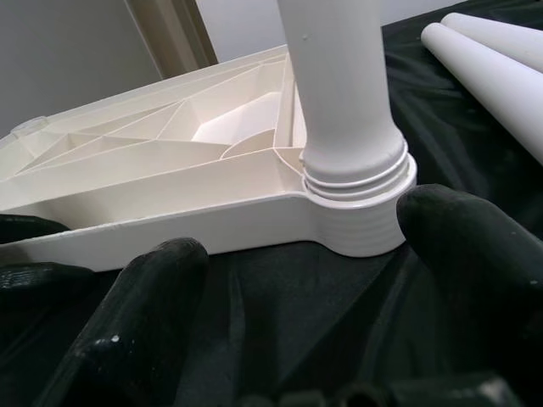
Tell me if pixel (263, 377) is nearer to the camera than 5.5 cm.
No
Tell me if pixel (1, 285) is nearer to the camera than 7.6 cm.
No
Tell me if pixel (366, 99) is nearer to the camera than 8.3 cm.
No
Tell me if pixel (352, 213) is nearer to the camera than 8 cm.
No
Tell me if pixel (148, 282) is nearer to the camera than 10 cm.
Yes
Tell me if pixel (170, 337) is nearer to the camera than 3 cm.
No
